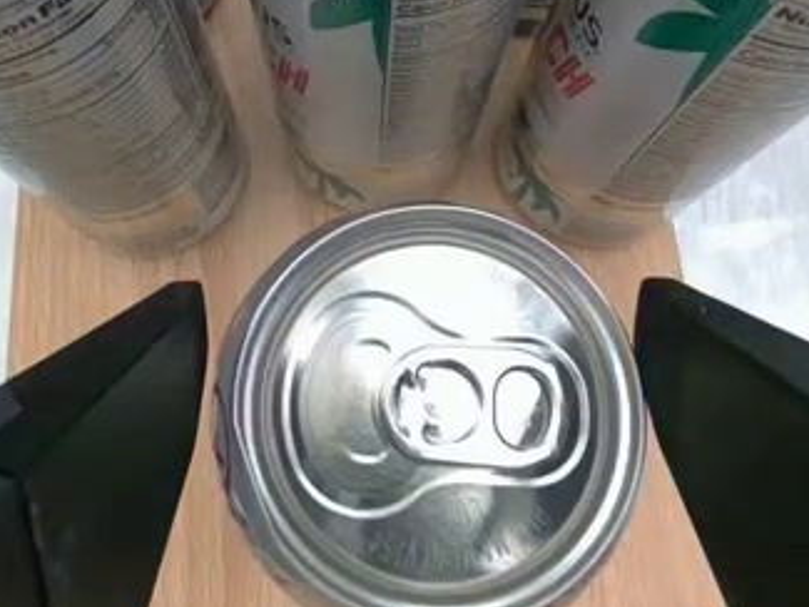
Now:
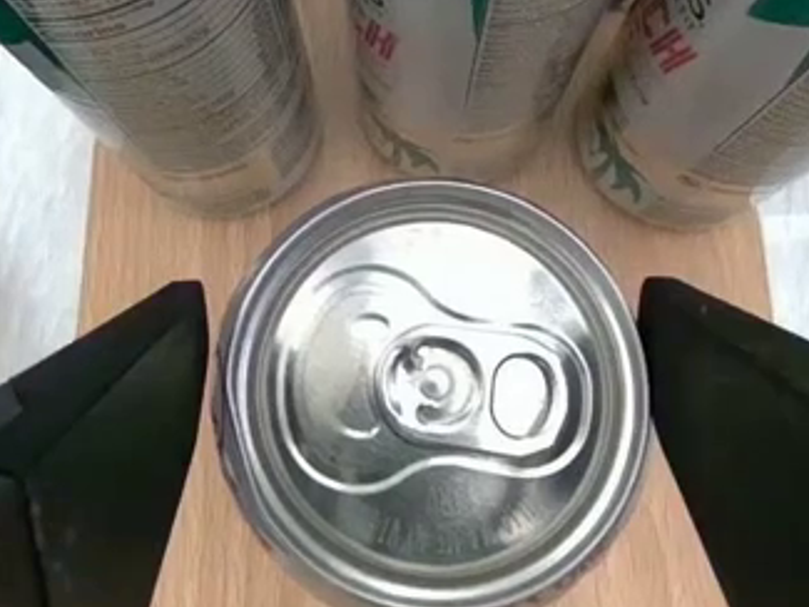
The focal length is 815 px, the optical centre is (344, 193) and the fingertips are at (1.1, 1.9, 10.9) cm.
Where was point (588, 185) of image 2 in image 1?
[511, 207]
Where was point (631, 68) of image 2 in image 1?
[538, 94]
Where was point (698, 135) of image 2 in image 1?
[605, 156]
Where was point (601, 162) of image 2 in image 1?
[519, 185]
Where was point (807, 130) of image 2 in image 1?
[702, 148]
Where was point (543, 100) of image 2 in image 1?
[460, 127]
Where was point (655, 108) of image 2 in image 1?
[564, 131]
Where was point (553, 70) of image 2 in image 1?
[465, 99]
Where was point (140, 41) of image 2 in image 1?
[48, 87]
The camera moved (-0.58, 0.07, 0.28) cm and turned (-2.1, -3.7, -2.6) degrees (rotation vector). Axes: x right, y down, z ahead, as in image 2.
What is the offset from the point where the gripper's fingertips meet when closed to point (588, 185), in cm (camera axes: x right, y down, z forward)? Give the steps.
In image 1: (511, 207)
Lens distortion: small
With the camera's turn undone = (511, 207) rotated by (2.1, 3.7, 2.6) degrees = (566, 186)
Shift in x = 566 − 588 = -22 px
Pixels from centre = 566 − 344 = 222 px
Depth = (focal length × move right − pixels from centre × move ahead) ÷ shift = (815 × (-0.58) − 222 × 0.28) ÷ (-22) = (-472.7 − 62.16) ÷ (-22) = -534.86 ÷ (-22) = 24.3 cm
Right of the camera = (x − centre x) × depth ÷ focal length = (588 − 344) × 24.3 ÷ 815 = 7.3 cm
Down from the camera = (y − centre y) × depth ÷ focal length = (185 − 193) × 24.3 ÷ 815 = -0.2 cm
From the fingertips = (right, down, depth) − fingertips = (7.3, -0.2, 24.3) − (1.1, 1.9, 10.9) = (6.2, -2.1, 13.4) cm
Is that point where the fingertips would close? no
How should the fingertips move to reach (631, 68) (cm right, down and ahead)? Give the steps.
In image 1: (538, 94)
Lens distortion: small
With the camera's turn undone = (538, 94) rotated by (2.1, 3.7, 2.6) degrees = (601, 72)
Shift in x = 601 − 631 = -30 px
Pixels from centre = 601 − 344 = 257 px
Depth = (focal length × move right − pixels from centre × move ahead) ÷ shift = (815 × (-0.58) − 257 × 0.28) ÷ (-30) = (-472.7 − 71.96) ÷ (-30) = -544.66 ÷ (-30) = 18.2 cm
Right of the camera = (x − centre x) × depth ÷ focal length = (631 − 344) × 18.2 ÷ 815 = 6.4 cm
Down from the camera = (y − centre y) × depth ÷ focal length = (68 − 193) × 18.2 ÷ 815 = -2.8 cm
From the fingertips = (right, down, depth) − fingertips = (6.4, -2.8, 18.2) − (1.1, 1.9, 10.9) = (5.3, -4.7, 7.3) cm
Is that point where the fingertips would close? no
